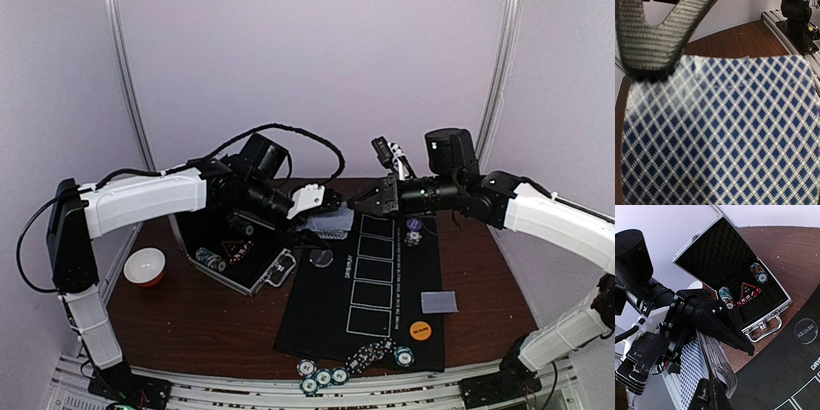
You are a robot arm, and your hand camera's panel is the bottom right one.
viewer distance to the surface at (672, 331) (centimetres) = 15.4
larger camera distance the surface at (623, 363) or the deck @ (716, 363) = deck @ (716, 363)
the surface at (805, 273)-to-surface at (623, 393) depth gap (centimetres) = 178.2
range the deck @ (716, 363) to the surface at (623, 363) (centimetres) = 7.5
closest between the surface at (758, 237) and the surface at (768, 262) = surface at (768, 262)
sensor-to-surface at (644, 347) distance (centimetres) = 9.9
